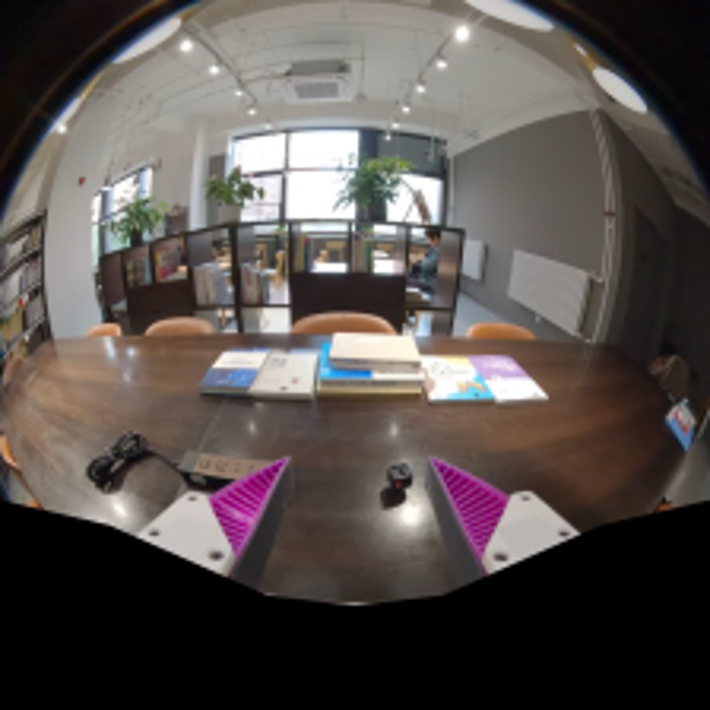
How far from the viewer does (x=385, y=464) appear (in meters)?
0.505

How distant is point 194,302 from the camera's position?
186.5 cm

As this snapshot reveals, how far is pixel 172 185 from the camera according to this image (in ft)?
14.095

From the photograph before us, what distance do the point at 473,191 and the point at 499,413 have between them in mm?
5326

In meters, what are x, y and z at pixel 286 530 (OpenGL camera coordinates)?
(-0.108, -0.278, -0.361)

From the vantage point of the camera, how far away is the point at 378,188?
5.298 feet

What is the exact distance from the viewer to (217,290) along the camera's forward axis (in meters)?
1.883

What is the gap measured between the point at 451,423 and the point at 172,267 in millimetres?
2322

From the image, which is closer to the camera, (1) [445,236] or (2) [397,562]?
(2) [397,562]

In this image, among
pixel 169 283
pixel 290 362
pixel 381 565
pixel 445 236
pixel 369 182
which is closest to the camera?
pixel 381 565

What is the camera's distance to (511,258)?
140.14 inches

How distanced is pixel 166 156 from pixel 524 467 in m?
7.626

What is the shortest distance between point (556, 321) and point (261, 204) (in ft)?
20.397

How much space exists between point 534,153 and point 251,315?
4074 millimetres

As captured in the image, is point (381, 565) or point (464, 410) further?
point (464, 410)

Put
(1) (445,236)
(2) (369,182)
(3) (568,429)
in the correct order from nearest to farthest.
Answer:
(3) (568,429) < (2) (369,182) < (1) (445,236)

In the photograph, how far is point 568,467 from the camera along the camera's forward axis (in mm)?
443

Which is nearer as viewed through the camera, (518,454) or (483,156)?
(518,454)

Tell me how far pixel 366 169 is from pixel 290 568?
2036mm

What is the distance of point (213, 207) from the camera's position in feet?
17.018

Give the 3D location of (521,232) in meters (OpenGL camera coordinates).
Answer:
(2.397, 1.752, -3.197)

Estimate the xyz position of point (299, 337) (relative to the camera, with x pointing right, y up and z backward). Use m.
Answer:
(-0.213, 0.063, -1.039)

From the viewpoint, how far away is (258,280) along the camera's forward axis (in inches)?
71.86
